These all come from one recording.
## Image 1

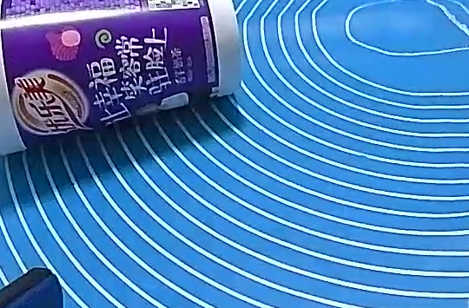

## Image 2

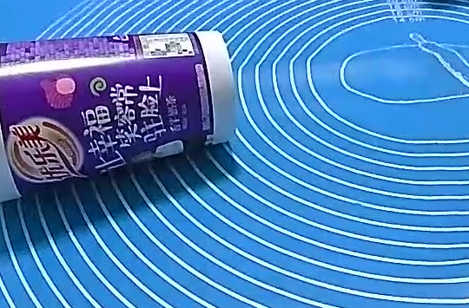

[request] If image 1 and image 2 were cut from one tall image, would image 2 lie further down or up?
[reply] Up
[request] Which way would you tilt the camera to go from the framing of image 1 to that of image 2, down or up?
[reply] Up
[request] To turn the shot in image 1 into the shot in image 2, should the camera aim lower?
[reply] No
